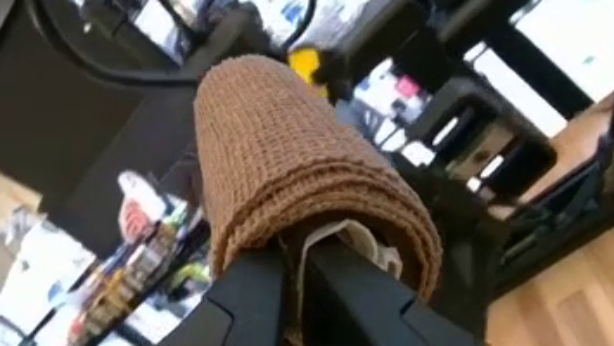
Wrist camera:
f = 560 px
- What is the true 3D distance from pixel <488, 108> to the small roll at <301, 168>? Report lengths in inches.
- 5.7 in
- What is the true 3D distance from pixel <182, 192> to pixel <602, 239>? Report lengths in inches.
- 85.1 in
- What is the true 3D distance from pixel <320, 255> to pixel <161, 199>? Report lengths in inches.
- 137.5 in
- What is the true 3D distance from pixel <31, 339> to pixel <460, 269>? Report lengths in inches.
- 187.4 in
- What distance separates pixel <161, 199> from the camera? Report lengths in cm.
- 345.6 cm
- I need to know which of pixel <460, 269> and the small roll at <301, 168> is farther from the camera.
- pixel <460, 269>
